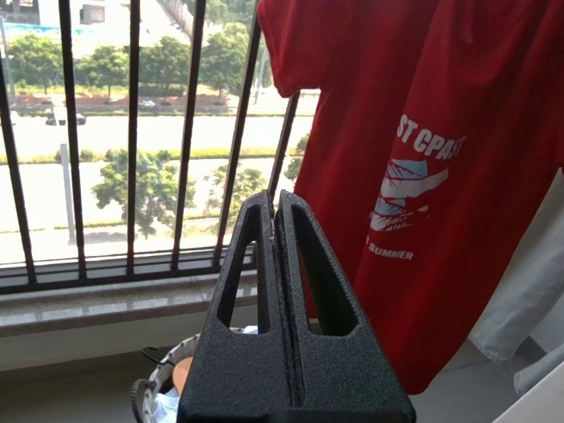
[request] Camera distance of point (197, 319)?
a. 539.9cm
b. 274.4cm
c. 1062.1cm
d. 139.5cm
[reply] d
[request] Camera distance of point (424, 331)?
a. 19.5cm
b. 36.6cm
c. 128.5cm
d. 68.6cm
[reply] d
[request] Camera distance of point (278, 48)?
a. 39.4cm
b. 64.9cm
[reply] b
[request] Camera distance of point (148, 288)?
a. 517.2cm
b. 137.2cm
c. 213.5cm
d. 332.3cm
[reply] b
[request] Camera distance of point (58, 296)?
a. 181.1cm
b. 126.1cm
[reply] b
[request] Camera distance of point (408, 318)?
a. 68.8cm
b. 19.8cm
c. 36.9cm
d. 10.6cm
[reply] a
